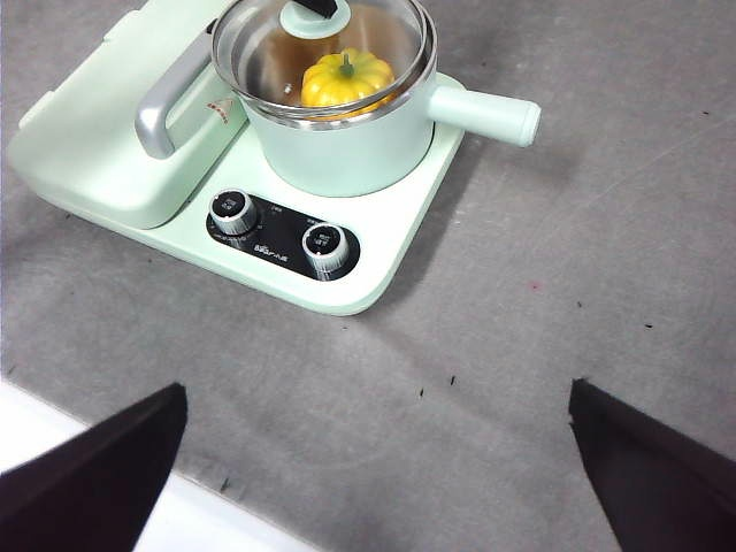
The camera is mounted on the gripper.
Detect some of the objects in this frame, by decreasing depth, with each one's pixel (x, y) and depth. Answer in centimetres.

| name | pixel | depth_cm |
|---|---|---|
| glass pot lid | [303, 59] | 44.6 |
| yellow pumpkin | [351, 75] | 42.1 |
| light green electric cooker | [294, 152] | 39.6 |
| light green pot | [363, 154] | 39.0 |

